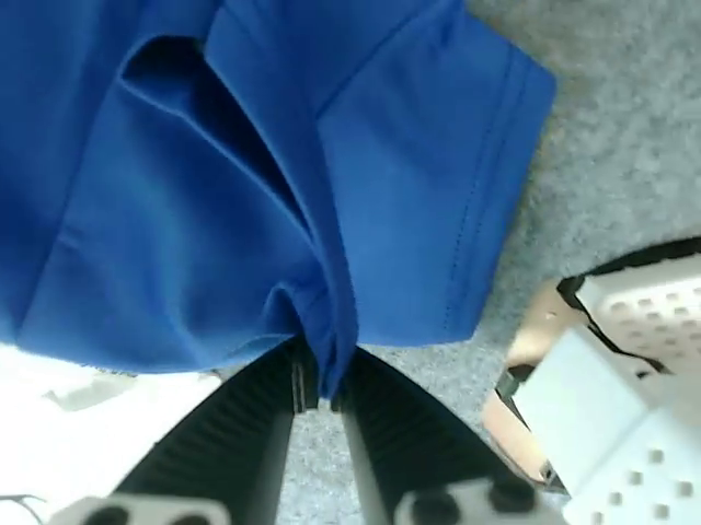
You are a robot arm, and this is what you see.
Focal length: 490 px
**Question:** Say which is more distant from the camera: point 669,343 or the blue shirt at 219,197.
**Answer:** point 669,343

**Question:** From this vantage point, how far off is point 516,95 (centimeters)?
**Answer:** approximately 16.3 cm

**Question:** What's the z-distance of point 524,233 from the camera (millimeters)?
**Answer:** approximately 191 mm

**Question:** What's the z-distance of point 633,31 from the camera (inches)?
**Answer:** approximately 6.4 in

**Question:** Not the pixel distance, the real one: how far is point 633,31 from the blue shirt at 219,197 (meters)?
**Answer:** approximately 0.145 m

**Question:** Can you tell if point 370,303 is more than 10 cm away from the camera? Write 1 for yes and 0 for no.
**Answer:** 1

